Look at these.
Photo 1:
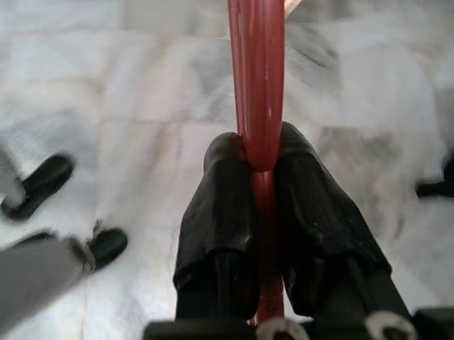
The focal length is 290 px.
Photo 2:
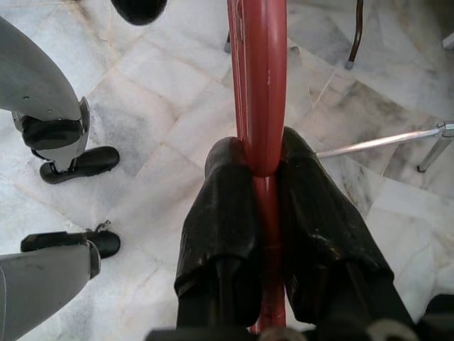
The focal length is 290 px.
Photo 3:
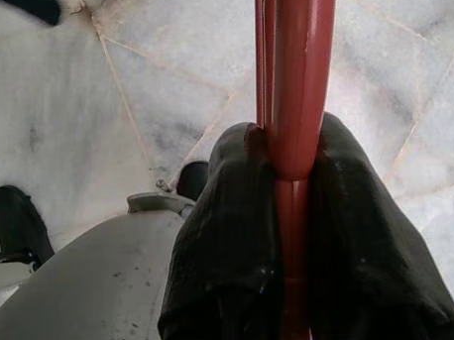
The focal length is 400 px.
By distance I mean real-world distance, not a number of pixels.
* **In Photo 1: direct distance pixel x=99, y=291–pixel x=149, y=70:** 59 cm.
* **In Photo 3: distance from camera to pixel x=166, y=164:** 64 cm.
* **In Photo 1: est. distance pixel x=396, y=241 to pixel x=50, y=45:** 112 cm.
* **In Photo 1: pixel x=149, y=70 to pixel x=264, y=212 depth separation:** 73 cm.
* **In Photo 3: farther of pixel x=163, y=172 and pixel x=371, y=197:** Pixel x=163, y=172.
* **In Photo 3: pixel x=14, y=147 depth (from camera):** 63 cm.
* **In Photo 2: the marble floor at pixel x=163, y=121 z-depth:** 84 cm.
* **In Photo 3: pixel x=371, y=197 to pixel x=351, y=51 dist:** 64 cm.
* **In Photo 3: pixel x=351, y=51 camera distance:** 64 cm.
